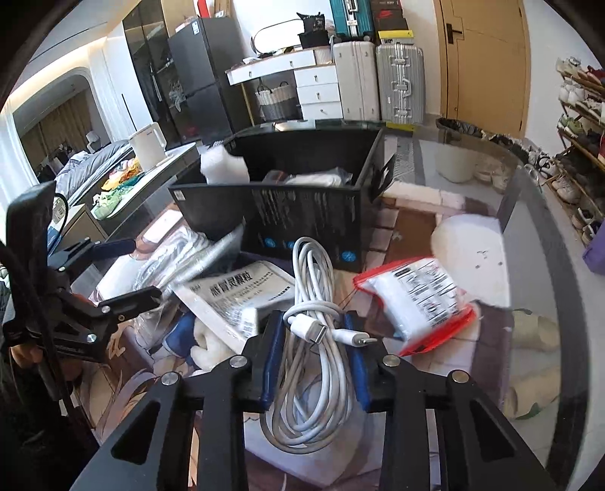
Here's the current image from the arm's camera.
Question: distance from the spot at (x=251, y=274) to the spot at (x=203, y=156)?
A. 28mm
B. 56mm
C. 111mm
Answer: C. 111mm

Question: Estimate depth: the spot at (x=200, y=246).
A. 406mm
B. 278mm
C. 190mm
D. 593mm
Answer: C. 190mm

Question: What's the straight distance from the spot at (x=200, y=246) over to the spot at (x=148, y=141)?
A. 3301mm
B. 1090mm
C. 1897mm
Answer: B. 1090mm

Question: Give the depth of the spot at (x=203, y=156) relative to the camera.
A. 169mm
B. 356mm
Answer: A. 169mm

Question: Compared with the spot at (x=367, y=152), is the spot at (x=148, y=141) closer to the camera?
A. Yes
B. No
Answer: B. No

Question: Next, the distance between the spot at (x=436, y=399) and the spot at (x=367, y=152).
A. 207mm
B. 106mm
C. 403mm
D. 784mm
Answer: A. 207mm

